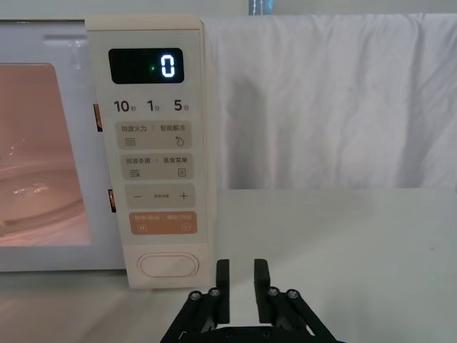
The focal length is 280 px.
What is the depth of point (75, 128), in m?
0.217
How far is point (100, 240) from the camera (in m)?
0.266
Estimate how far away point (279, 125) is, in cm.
56.6
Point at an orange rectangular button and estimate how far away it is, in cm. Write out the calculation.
Location: (162, 224)
Edges: (130, 223), (196, 222)
Size in pixels = √((196 - 130)² + (223 - 222)²) = 66 px
Physical size ≈ 5.9 cm
Distance = focal length × physical size / size in pixels = 280 × 5.9 / 66 = 25.0 cm
